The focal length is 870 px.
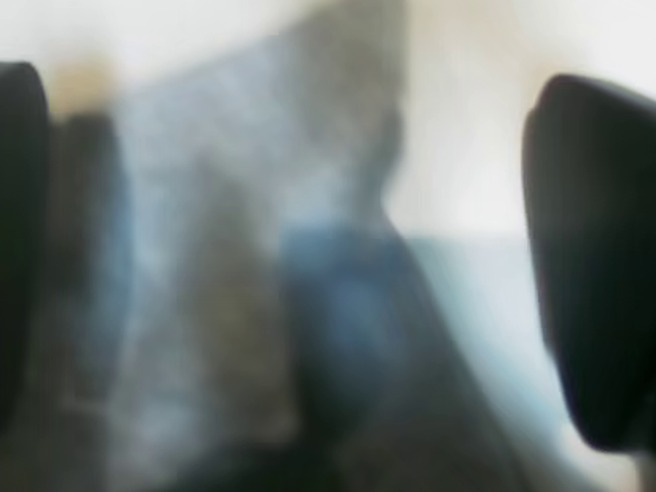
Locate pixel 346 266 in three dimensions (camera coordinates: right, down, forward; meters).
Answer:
(0.003, 0.003, 0.138)

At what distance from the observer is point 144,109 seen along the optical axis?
0.145 metres

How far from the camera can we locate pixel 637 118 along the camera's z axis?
8.3 centimetres

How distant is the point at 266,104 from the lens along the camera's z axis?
0.140 meters

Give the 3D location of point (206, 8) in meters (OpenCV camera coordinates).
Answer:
(-0.020, -0.039, 0.142)

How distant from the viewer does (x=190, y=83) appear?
0.143 metres

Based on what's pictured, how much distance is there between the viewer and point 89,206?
5.77 inches

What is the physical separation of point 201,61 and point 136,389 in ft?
0.182

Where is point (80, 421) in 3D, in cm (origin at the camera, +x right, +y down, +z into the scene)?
(-4.2, 2.9, 14.7)

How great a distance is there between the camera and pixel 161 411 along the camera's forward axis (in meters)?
0.145

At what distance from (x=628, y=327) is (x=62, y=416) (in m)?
0.100

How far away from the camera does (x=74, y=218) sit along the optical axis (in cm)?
14.7

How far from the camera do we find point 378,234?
137 millimetres

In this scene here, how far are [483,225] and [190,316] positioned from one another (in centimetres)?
4.9

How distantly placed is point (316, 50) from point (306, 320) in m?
0.043

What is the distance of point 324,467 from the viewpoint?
0.458 ft
